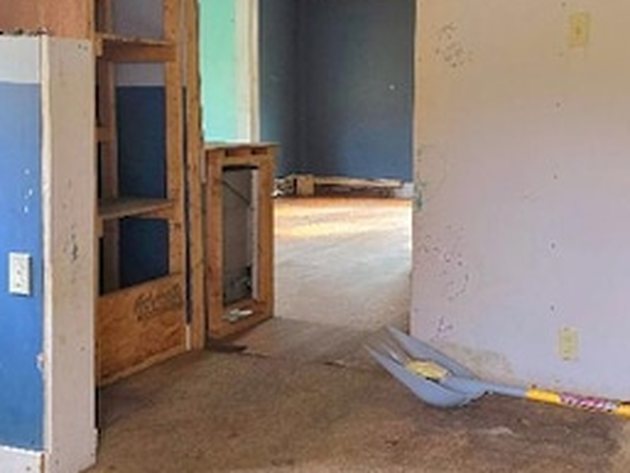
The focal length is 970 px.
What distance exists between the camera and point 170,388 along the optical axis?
13.2 feet

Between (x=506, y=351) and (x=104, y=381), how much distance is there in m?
1.68

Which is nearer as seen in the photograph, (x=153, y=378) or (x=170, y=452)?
(x=170, y=452)

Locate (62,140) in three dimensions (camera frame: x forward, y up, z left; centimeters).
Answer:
(291, 29, 75)

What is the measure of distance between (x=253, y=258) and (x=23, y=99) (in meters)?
2.59

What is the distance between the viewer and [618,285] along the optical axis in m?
3.79

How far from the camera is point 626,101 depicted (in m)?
3.69

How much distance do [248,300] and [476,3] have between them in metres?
2.17

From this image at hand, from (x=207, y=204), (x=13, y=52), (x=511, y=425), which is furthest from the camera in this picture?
(x=207, y=204)

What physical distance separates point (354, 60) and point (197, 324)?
741cm

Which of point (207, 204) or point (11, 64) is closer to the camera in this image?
point (11, 64)

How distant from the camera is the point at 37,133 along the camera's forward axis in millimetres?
2853

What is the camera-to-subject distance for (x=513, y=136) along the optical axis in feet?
12.8

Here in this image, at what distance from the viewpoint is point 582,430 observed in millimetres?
3525

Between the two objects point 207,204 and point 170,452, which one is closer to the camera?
point 170,452

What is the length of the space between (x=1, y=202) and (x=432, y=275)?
75.4 inches

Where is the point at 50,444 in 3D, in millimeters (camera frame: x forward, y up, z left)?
(2974, -631, 800)

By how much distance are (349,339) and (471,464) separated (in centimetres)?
166

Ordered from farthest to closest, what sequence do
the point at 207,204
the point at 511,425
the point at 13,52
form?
the point at 207,204 > the point at 511,425 > the point at 13,52

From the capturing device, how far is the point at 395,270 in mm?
6572

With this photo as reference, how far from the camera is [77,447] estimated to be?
3.10 metres

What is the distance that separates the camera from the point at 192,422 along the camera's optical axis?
3.59 m

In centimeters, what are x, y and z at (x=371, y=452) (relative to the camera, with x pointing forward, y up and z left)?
(330, -73, -19)
